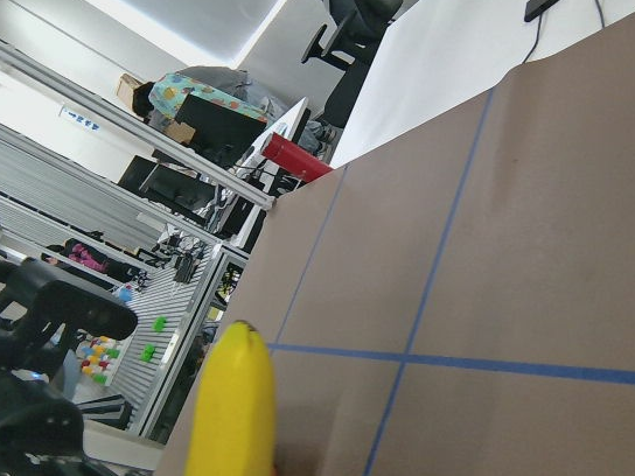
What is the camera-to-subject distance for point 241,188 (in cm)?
139.6

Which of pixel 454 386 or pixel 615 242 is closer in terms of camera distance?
pixel 615 242

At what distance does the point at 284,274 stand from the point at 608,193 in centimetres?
72.6

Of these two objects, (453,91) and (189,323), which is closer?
(453,91)

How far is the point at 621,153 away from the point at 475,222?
0.595 feet

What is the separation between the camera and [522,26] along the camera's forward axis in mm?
991

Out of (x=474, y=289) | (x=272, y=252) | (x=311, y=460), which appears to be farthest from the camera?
(x=272, y=252)

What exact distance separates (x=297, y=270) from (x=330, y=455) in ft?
1.495

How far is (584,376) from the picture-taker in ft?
1.387

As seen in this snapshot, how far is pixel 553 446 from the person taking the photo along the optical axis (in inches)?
16.32

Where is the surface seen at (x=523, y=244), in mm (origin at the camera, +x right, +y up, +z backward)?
(213, -7, -553)

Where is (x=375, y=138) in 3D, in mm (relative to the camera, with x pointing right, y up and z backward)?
(144, 248, -1347)

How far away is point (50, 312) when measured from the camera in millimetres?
279

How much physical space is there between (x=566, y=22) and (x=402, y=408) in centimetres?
68.0

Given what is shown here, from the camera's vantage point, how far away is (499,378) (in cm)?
49.5

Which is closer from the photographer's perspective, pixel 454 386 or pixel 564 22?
pixel 454 386

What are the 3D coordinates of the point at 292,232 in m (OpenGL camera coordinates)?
(-0.056, 0.012, -1.204)

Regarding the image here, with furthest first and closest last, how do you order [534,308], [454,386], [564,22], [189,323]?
[189,323]
[564,22]
[454,386]
[534,308]

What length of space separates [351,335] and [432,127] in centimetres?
35.3

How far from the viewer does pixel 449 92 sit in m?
1.113

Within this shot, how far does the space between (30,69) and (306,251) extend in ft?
2.467

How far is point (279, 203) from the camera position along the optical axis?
1394 mm

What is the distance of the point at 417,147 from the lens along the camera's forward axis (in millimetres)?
867
